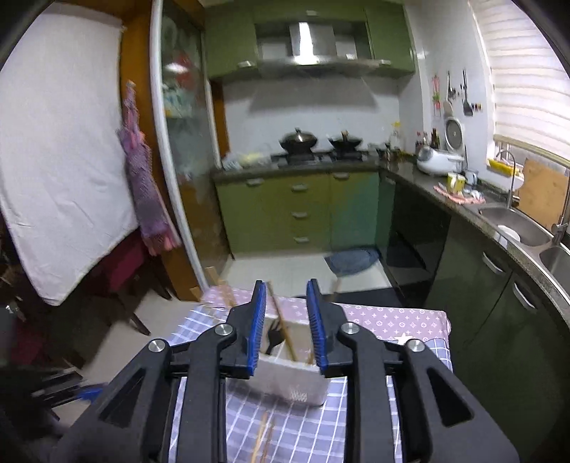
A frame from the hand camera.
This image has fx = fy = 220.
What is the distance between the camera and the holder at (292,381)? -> approximately 0.23m
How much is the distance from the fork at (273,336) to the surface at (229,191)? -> approximately 1.51m
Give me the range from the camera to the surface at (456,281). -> approximately 0.69m
